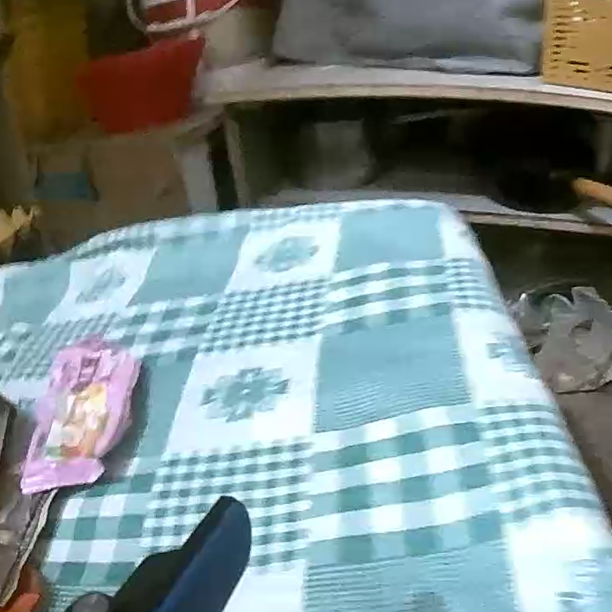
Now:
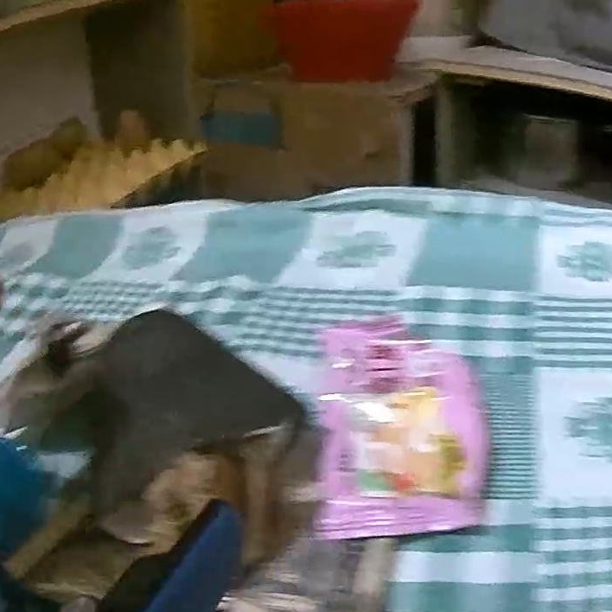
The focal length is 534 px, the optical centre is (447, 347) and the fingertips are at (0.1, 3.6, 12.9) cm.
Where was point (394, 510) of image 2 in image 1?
[61, 469]
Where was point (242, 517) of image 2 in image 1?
out of view
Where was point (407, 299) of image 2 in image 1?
[124, 318]
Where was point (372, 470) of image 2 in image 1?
[56, 445]
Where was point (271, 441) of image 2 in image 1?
out of view
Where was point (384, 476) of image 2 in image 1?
[61, 448]
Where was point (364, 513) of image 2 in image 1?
[44, 473]
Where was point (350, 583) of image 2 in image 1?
[32, 520]
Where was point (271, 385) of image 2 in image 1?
[0, 396]
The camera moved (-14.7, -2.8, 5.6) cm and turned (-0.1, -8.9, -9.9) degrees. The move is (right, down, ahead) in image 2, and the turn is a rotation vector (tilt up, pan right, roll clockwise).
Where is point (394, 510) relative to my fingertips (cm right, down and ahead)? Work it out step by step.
Same point in image 1: (61, 469)
Lens distortion: too large to triangulate
Estimated depth ≈ 18.0 cm
Right of the camera ≈ -1.8 cm
Down from the camera ≈ 5.7 cm
Offset = (right, down, depth) - fingertips = (-1.8, 5.7, 18.0) - (0.1, 3.6, 12.9) = (-1.9, 2.1, 5.1) cm
Would the fingertips close on that exact spot? no
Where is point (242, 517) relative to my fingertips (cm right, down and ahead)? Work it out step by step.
Same point in image 1: out of view, so can't triangulate
Estimated depth ≈ 15.4 cm
Right of the camera ≈ -6.5 cm
Down from the camera ≈ 5.4 cm
Offset = (right, down, depth) - fingertips = (-6.5, 5.4, 15.4) - (0.1, 3.6, 12.9) = (-6.6, 1.8, 2.5) cm
Would the fingertips close on that exact spot? no
